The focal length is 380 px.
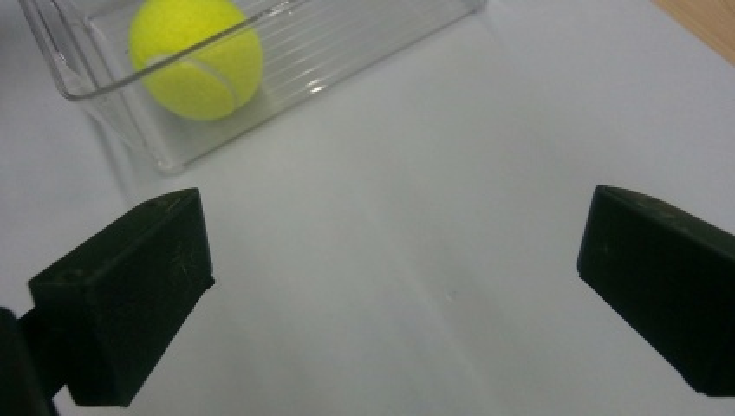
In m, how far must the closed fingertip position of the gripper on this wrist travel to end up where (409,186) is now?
0.109

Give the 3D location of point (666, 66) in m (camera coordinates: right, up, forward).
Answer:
(0.197, 0.093, 0.244)

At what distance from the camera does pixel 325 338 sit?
190mm

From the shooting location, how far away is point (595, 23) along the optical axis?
0.846 feet

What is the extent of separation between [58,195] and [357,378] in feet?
0.660

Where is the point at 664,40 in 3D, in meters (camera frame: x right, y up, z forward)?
(0.202, 0.114, 0.252)

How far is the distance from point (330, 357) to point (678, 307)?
0.152m

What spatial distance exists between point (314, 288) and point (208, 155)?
0.343 ft

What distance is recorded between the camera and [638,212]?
73mm

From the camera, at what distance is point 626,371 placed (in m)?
0.183

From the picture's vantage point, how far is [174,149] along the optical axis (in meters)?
0.222

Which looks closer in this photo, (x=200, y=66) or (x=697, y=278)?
(x=697, y=278)

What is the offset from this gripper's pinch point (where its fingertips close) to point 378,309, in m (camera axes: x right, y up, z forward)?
(-0.002, -0.044, 0.083)

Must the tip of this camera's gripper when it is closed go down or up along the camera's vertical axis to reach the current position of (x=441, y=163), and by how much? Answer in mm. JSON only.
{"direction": "up", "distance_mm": 35}

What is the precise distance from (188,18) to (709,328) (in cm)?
21.8

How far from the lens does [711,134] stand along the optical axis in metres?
0.226

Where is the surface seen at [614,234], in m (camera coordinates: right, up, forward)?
(0.052, -0.005, 0.078)

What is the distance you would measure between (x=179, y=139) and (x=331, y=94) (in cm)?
9.7

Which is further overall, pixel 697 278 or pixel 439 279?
pixel 439 279

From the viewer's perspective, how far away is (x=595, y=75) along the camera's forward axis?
24.3 cm

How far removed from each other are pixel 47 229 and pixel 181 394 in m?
0.123

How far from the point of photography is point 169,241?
0.240 feet

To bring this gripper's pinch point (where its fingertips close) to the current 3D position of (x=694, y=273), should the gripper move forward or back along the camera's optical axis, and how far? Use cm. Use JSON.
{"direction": "back", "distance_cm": 4.9}

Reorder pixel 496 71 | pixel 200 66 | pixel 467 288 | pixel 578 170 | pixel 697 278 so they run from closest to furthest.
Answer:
pixel 697 278
pixel 200 66
pixel 467 288
pixel 578 170
pixel 496 71

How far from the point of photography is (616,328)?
19.0 cm

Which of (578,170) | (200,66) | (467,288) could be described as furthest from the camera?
(578,170)
